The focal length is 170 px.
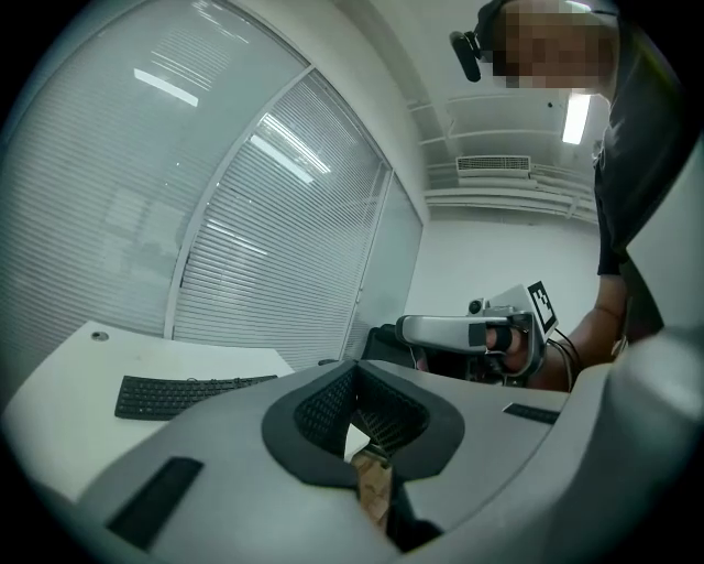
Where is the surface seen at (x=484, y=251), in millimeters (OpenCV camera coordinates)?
(1643, -378, 1726)

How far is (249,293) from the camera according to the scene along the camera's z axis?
2.149ft

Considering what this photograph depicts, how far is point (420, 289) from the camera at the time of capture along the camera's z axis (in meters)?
1.956

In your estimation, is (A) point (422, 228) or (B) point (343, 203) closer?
(B) point (343, 203)

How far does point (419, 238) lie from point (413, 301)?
31.97 inches

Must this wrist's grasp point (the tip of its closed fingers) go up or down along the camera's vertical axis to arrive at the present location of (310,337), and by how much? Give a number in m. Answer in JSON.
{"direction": "down", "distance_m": 0.279}

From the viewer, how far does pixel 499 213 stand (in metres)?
1.715

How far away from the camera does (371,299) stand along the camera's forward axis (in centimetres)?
136.7

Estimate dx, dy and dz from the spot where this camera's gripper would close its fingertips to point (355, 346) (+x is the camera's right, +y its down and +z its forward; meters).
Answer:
(0.023, 0.477, 1.204)

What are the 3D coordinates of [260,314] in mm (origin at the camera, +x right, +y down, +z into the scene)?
(-426, 150, 706)

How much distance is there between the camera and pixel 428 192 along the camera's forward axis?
6.252 ft

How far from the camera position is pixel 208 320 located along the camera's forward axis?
1.749ft

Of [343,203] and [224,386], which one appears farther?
[343,203]

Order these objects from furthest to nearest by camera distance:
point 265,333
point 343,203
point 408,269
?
point 408,269
point 343,203
point 265,333

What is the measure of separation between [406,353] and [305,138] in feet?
4.962

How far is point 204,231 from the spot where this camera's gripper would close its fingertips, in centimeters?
70.7

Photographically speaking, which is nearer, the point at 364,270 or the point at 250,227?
the point at 250,227

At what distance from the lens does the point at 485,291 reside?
1.624m

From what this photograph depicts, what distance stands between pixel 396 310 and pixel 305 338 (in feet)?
3.815

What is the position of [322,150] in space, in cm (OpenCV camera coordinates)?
(-16.5, -74.3, 78.5)

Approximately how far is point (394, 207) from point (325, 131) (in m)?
0.878

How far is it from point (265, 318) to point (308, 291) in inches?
10.65

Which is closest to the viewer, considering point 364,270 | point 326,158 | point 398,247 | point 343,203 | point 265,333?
point 265,333

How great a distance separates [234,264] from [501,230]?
2.698 m

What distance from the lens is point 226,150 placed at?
0.449 meters

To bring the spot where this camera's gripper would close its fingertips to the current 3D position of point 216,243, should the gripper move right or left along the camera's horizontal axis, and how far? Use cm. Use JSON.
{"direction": "left", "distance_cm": 52.6}

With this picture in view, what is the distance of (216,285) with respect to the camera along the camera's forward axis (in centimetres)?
54.6
